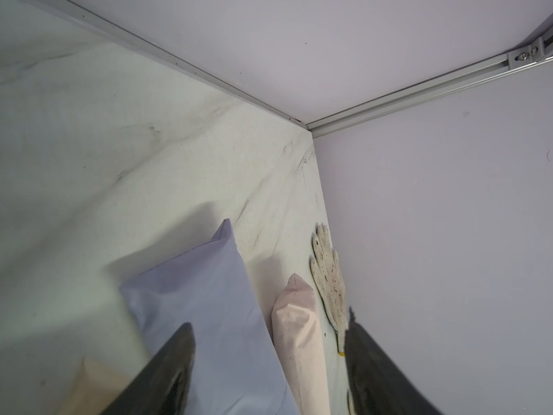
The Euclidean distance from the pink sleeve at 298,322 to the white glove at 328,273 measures 226 mm.
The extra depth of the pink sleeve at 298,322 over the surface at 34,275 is 122 mm.
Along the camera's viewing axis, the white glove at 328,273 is 432 mm out.
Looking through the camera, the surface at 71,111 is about 117 mm away.
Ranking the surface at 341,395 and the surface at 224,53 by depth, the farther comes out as the surface at 341,395.
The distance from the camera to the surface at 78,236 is 112 mm.
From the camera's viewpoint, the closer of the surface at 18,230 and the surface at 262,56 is the surface at 18,230.
